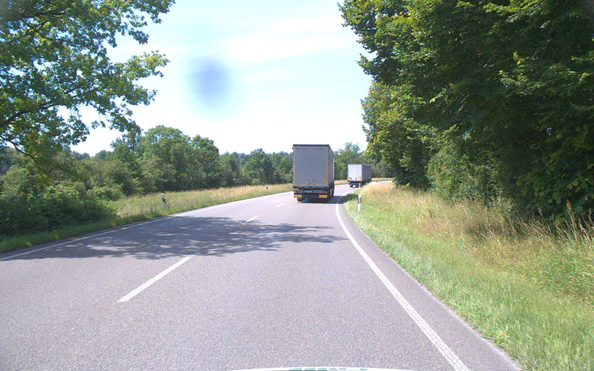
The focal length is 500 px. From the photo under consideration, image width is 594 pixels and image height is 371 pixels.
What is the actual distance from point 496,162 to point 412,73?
7.34 metres

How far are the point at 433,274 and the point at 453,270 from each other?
1.38ft

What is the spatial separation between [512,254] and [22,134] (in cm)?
1654

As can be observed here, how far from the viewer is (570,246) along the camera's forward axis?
775 centimetres

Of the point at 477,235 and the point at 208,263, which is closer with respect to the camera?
the point at 208,263

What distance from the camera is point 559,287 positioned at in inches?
296

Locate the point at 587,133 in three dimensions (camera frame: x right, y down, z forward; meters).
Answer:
(6.60, -1.08, 11.55)

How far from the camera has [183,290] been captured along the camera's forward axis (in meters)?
6.98

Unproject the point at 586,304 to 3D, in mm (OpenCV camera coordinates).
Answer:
(3737, 1537, 6569)

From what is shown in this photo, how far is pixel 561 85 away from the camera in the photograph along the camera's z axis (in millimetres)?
8608

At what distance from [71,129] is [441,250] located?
1539cm

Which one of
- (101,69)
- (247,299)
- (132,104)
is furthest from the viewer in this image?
(132,104)

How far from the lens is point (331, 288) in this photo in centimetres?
725

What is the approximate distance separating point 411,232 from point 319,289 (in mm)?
8031

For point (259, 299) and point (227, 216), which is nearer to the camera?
point (259, 299)

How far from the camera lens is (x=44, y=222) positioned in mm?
16799

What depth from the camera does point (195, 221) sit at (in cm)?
1885

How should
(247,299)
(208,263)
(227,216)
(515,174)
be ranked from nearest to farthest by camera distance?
(247,299)
(208,263)
(515,174)
(227,216)

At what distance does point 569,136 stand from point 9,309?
1094cm

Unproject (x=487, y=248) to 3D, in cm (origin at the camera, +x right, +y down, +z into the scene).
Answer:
(400, 136, 1079)

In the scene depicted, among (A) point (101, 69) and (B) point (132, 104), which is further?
(B) point (132, 104)

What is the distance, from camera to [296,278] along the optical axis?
7974 millimetres

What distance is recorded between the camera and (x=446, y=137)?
38.0ft
